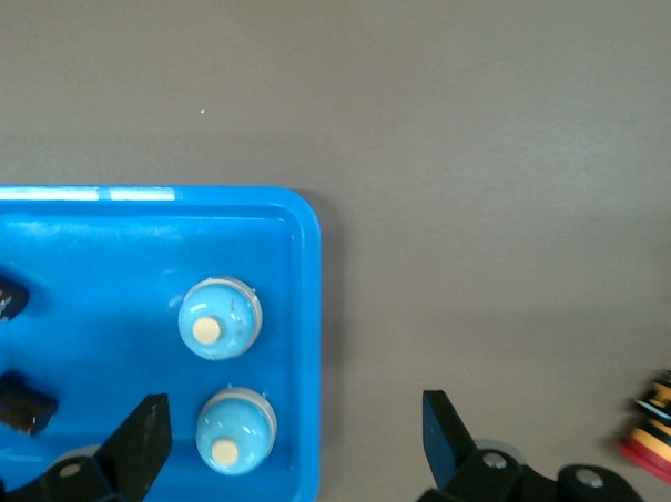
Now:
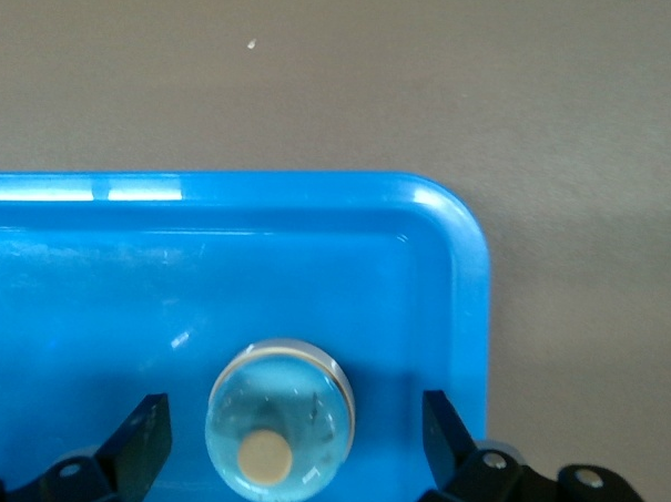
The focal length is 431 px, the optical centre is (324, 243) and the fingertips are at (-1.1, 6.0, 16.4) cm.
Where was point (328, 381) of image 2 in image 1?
[243, 296]
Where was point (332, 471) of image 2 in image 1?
[244, 342]
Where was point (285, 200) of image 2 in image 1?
[217, 201]
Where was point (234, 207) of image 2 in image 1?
[191, 205]
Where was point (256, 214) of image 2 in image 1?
[205, 208]
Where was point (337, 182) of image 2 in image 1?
[244, 192]
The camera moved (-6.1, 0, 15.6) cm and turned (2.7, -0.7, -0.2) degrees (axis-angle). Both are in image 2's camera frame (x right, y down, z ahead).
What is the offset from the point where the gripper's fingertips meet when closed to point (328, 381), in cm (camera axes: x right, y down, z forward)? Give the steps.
Match in image 1: (243, 296)
Lens distortion: small
Corrected for the turn = (243, 296) rotated by (-2.7, 0.7, 0.2) degrees = (248, 316)
Parallax in x = 248 - 328 = -80 px
Pixels from centre = 248 - 324 = -76 px
Depth = (focal length · move right - pixels from centre · move ahead) / parallax = (431 · (-6.1) - (-76) · 15.6) / (-80) = (-2629.1 - (-1185.6)) / (-80) = -1443.5 / (-80) = 18.0 cm
Right of the camera = (x - centre x) · depth / focal length = (328 - 324) · 18.0 / 431 = 0.2 cm
Down from the camera = (y - centre y) · depth / focal length = (381 - 243) · 18.0 / 431 = 5.8 cm
Offset = (right, down, depth) - fingertips = (0.2, 5.8, 18.0) - (-1.1, 6.0, 16.4) = (1.3, -0.2, 1.6) cm
Would the fingertips close on that exact spot? no
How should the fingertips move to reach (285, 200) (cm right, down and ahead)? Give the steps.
Match in image 1: (217, 201)
Lens distortion: small
Corrected for the turn = (217, 201) rotated by (-2.7, 0.7, 0.2) degrees = (223, 221)
Parallax in x = 223 - 285 = -62 px
Pixels from centre = 223 - 324 = -101 px
Depth = (focal length · move right - pixels from centre · move ahead) / parallax = (431 · (-6.1) - (-101) · 15.6) / (-62) = (-2629.1 - (-1575.6)) / (-62) = -1053.5 / (-62) = 17.0 cm
Right of the camera = (x - centre x) · depth / focal length = (285 - 324) · 17.0 / 431 = -1.5 cm
Down from the camera = (y - centre y) · depth / focal length = (200 - 243) · 17.0 / 431 = -1.7 cm
Offset = (right, down, depth) - fingertips = (-1.5, -1.7, 17.0) - (-1.1, 6.0, 16.4) = (-0.4, -7.7, 0.6) cm
Would the fingertips close on that exact spot? no
